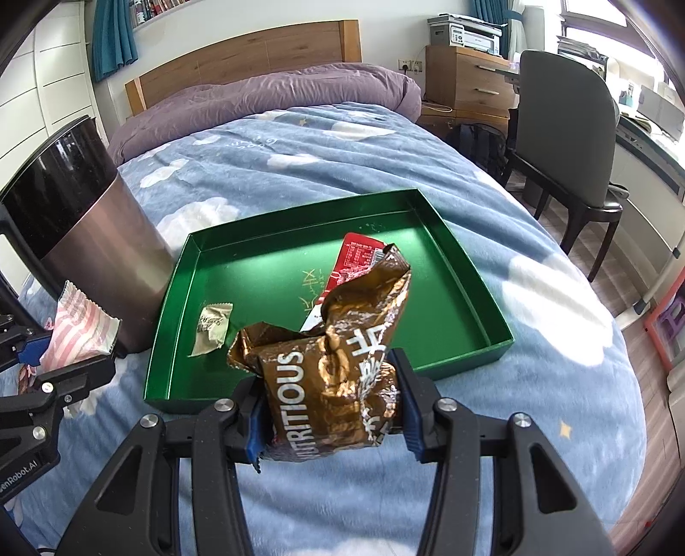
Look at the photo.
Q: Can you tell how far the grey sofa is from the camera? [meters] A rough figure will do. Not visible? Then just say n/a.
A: n/a
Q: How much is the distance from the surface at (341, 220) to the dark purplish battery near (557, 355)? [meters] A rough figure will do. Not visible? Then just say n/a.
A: n/a
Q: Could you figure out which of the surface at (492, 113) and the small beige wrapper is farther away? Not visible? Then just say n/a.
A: The surface at (492, 113) sits farther back.
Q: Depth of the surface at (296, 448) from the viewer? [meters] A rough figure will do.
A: About 0.07 m from the camera.
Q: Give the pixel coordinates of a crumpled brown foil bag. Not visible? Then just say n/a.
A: (338, 364)
